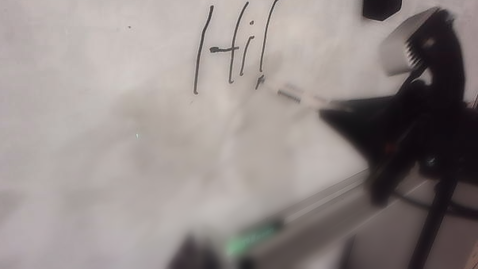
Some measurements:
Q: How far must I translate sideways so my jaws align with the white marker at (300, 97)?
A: 78 mm right
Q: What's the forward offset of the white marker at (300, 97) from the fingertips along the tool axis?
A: 264 mm
